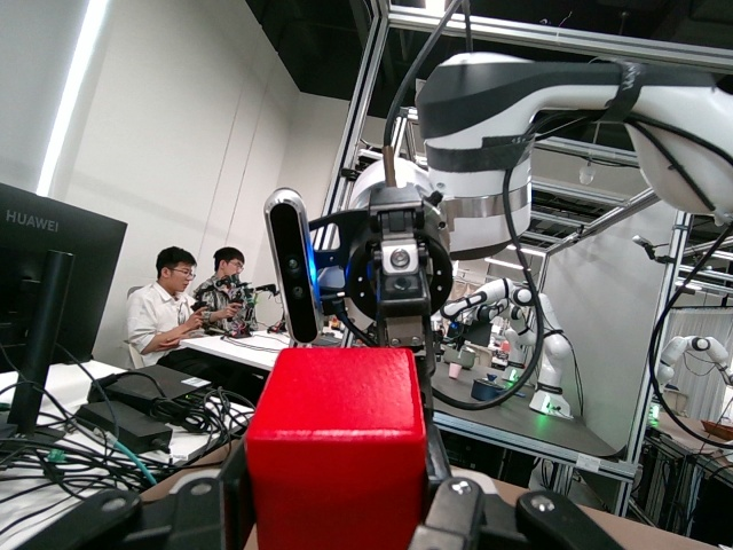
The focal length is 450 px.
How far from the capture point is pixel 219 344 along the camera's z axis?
2057mm

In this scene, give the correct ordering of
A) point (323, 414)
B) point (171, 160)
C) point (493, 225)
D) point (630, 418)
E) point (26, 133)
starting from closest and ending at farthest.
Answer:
1. point (323, 414)
2. point (493, 225)
3. point (630, 418)
4. point (26, 133)
5. point (171, 160)

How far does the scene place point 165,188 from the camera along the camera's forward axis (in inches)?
130.94

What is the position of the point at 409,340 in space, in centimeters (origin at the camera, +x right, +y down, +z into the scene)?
(2.3, 3.6, 26.4)

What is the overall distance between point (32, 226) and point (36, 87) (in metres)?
2.158

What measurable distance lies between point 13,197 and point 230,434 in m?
0.614

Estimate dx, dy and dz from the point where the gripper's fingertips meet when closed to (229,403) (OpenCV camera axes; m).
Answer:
(-0.346, 0.252, 0.958)

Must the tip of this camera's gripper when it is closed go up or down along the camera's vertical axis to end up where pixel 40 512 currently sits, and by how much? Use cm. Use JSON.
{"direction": "down", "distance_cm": 24.5}

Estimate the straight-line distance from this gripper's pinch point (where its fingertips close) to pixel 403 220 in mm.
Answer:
161

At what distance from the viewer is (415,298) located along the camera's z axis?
0.257 meters

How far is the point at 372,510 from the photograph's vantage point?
128 millimetres

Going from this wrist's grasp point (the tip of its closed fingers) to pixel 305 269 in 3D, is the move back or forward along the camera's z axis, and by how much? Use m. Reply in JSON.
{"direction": "forward", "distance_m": 0.121}

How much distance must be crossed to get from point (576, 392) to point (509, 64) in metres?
2.577

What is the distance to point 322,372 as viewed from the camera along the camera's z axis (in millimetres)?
147

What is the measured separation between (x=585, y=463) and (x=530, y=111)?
5.827 feet

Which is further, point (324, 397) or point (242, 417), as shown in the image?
point (242, 417)

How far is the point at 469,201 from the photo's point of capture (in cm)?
38.5

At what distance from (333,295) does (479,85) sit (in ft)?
0.661

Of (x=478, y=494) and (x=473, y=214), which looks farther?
(x=473, y=214)

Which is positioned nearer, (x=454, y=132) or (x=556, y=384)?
(x=454, y=132)

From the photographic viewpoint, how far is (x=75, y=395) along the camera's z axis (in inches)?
38.70

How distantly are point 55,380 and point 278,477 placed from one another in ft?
3.851

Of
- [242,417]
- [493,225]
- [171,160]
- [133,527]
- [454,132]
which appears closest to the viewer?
[133,527]

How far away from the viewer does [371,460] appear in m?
0.123

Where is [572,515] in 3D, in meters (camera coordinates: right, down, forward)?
(0.047, 0.054, 0.102)

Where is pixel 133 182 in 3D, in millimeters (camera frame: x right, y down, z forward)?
(-1612, -662, 3004)

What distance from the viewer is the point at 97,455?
705 millimetres
